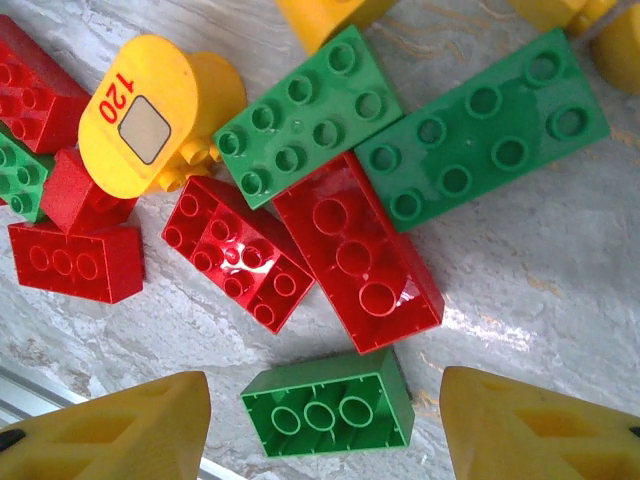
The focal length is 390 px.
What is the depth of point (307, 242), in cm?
13.8
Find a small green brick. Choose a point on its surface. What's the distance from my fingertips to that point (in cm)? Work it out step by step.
Where the fingertips would meet: at (325, 388), depth ≈ 9.3 cm
Small green brick: at (328, 405), depth ≈ 15.0 cm
Forward = object depth − fingertip depth = 15.0 − 9.3 = 5.7 cm
Right of the fingertips ≈ 0.2 cm
Down from the fingertips ≈ 2.8 cm
Straight-line distance = √(forward² + right² + down²) = √(5.7² + 0.2² + 2.8²) = 6.4 cm
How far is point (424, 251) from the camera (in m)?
0.14
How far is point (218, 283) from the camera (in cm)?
15.8
